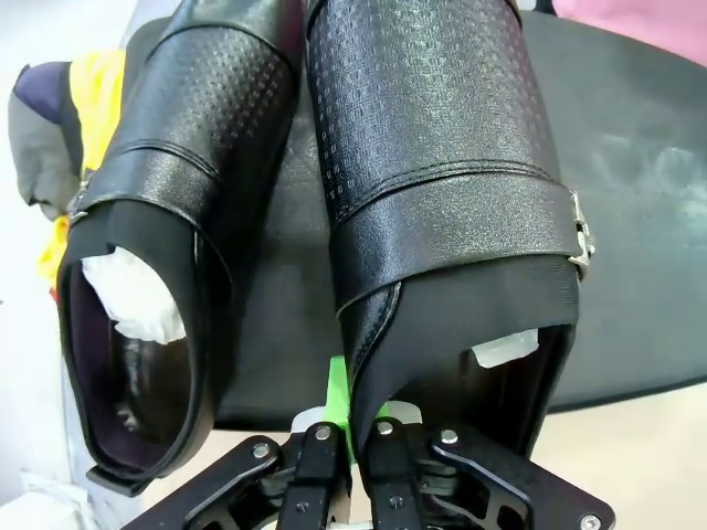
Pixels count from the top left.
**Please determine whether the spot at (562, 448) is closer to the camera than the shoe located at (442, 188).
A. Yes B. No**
B

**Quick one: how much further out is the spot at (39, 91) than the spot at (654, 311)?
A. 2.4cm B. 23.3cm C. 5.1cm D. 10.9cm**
B

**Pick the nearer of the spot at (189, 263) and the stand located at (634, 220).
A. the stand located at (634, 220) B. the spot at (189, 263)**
B

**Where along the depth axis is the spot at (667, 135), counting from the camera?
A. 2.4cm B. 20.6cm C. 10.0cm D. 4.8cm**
B

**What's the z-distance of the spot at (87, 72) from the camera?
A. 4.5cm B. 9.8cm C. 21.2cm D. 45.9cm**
D

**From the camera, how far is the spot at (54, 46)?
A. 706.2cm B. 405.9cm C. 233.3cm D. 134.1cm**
D

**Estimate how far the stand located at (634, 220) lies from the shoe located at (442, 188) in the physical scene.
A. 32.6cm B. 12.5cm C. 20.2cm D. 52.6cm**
C

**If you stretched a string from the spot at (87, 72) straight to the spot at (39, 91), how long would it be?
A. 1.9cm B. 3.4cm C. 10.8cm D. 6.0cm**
C

